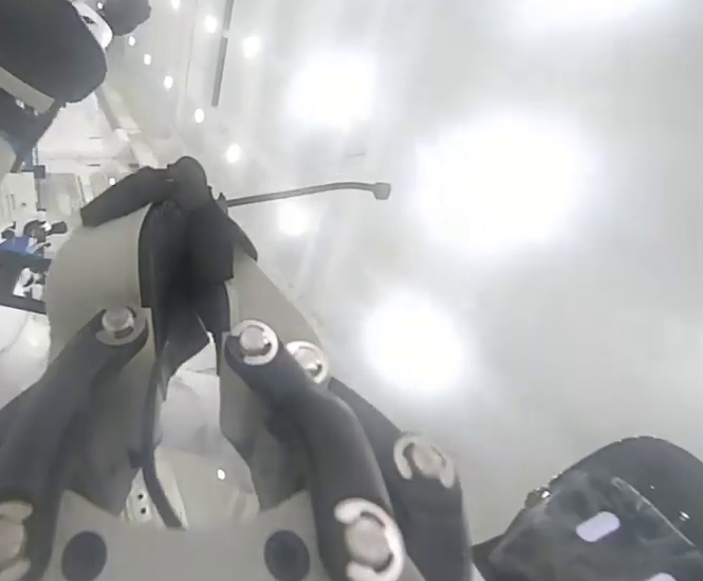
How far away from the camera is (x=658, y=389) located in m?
5.009

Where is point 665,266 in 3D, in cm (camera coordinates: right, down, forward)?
(236.8, -28.2, 486.5)

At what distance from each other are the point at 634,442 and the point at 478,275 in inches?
200.93

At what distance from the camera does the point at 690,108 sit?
4.634 metres

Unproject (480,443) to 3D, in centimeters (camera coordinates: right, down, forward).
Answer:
(113.7, 148.7, 576.4)

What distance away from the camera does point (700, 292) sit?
4.785 meters

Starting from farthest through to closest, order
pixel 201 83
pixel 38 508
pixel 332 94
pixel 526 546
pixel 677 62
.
1. pixel 201 83
2. pixel 332 94
3. pixel 677 62
4. pixel 526 546
5. pixel 38 508

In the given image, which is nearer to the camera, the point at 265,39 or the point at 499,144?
the point at 499,144

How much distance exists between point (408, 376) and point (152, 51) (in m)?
6.853

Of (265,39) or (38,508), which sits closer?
(38,508)

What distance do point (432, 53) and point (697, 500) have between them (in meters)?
5.759

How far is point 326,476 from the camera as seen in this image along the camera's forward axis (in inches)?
2.97

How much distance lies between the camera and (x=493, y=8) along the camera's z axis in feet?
17.037

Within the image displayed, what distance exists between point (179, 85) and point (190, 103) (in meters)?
0.457

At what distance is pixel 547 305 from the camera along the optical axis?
5322 mm

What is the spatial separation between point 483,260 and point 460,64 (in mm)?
2109

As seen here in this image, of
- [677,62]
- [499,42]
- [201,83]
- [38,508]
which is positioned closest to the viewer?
[38,508]

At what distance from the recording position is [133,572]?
0.061 metres

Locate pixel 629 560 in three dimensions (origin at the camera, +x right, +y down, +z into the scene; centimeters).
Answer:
(21.3, 21.9, 53.6)

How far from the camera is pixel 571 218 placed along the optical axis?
5.130m

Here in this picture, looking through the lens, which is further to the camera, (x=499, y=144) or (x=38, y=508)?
(x=499, y=144)

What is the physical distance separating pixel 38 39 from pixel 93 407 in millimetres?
164

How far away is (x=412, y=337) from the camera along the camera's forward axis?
6.038 m
